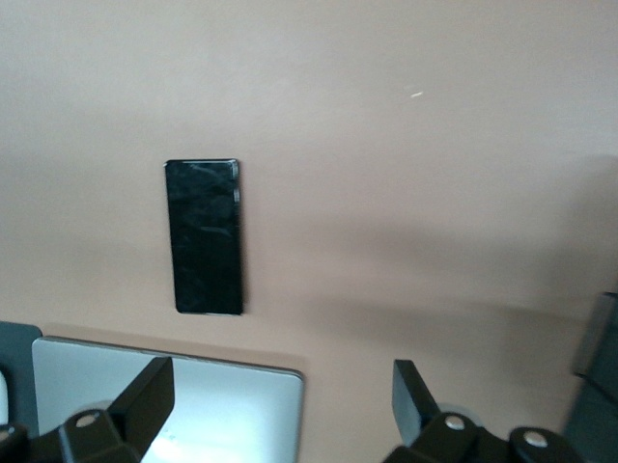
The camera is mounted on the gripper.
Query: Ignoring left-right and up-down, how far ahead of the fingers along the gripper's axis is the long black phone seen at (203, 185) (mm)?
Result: 215 mm.
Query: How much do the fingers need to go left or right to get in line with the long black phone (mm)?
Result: 93 mm to the left.
